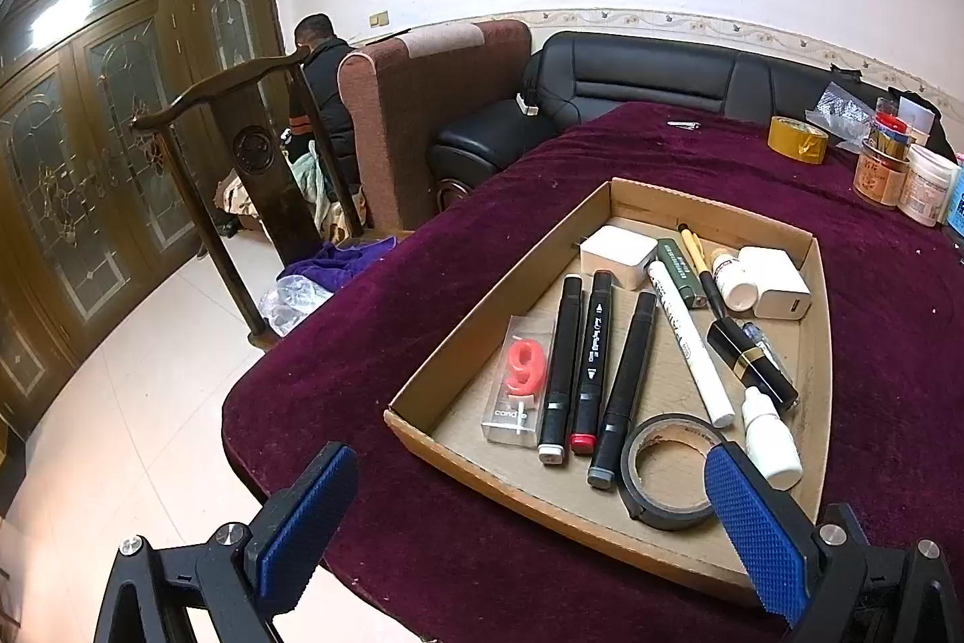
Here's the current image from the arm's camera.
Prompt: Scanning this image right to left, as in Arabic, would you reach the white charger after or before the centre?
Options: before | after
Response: before

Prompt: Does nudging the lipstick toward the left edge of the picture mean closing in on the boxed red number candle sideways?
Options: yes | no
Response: yes

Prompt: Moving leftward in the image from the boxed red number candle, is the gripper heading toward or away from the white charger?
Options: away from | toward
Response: away from

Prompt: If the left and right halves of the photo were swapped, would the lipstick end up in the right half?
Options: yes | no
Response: no

